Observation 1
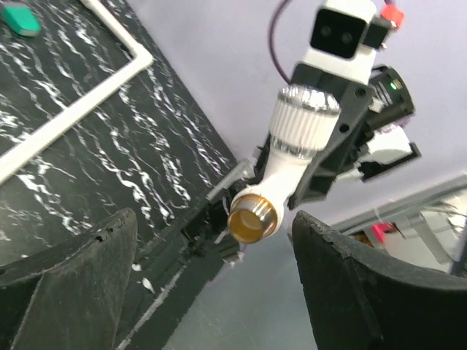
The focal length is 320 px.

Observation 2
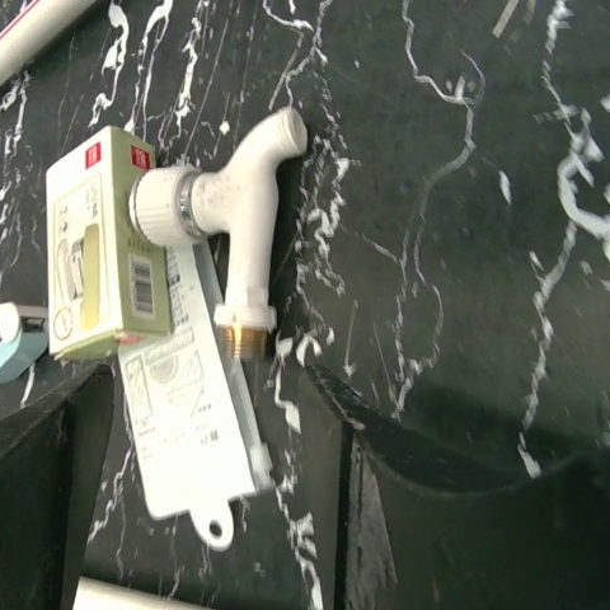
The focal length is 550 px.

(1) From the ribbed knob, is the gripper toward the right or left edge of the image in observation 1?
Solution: left
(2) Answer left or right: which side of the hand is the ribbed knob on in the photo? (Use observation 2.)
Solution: left
